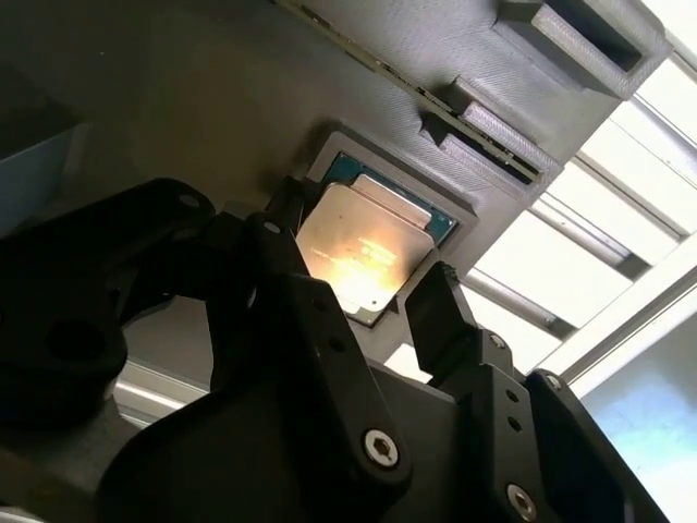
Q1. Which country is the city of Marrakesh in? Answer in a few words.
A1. Morocco

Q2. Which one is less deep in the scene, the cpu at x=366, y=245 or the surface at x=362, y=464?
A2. the surface at x=362, y=464

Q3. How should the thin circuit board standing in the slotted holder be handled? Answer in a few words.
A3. By its edges, avoiding the contacts

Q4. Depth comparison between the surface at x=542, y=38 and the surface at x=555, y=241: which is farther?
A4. the surface at x=555, y=241

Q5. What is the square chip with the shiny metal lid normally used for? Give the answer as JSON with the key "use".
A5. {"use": "running a computer's instructions and calculations"}

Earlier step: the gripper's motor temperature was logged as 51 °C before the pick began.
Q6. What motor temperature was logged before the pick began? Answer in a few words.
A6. 51 °C

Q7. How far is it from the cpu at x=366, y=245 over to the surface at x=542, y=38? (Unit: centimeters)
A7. 7.8 centimetres

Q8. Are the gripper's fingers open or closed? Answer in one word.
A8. Open

